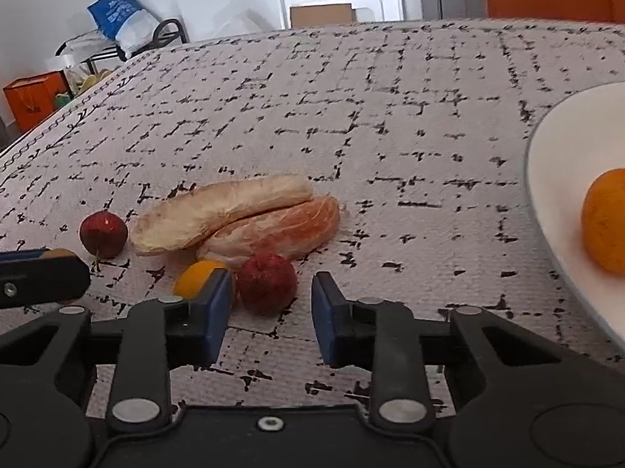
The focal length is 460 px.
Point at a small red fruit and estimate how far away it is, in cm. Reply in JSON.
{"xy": [265, 279], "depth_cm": 17.3}
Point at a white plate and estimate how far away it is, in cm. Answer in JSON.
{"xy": [594, 136], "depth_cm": 18.0}
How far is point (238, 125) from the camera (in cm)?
31.3
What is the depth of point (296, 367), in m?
0.15
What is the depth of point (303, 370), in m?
0.15
